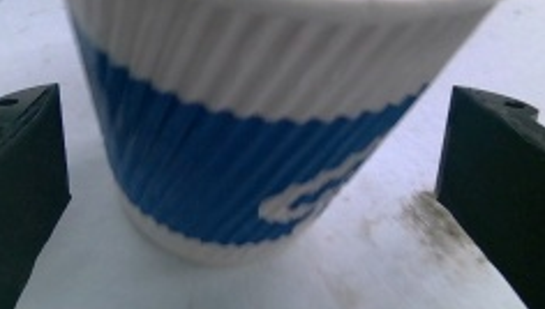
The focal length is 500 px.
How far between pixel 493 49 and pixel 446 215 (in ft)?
0.280

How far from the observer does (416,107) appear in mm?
177

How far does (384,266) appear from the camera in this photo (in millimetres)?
139

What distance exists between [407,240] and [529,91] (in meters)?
0.087

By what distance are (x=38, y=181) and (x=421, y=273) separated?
10.1cm

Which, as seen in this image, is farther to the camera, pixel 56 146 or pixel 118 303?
pixel 118 303

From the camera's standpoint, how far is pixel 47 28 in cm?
16.5

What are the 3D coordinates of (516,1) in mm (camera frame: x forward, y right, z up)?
(228, 105, 68)

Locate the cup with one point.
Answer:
(273, 63)

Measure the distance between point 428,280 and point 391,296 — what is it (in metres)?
0.012

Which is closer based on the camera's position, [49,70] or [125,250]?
[125,250]

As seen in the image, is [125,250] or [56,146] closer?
[56,146]

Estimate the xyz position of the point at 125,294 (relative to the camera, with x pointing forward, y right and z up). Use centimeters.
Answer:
(12.0, -3.5, -3.3)

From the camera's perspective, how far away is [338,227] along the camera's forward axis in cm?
14.3

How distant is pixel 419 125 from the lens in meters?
0.171

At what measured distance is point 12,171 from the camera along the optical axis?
72 millimetres

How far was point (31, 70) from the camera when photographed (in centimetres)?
15.3

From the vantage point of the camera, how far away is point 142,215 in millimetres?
116
